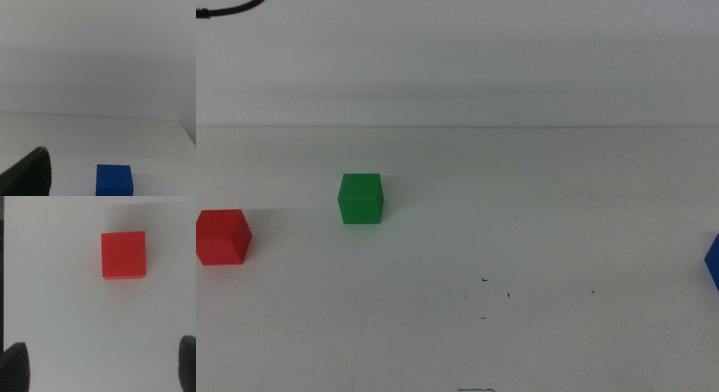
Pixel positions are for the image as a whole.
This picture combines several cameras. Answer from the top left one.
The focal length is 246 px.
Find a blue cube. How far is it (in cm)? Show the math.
Position in the image: (113, 180)
Edges: (96, 180), (132, 180)
Span in pixels = 132 - 96 = 36 px
True span ≈ 4.9 cm
Depth = focal length * true span / span in pixels = 246 * 4.9 / 36 = 33.5 cm
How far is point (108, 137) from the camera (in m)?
0.561
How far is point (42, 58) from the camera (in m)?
0.622
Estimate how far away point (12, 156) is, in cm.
46.1
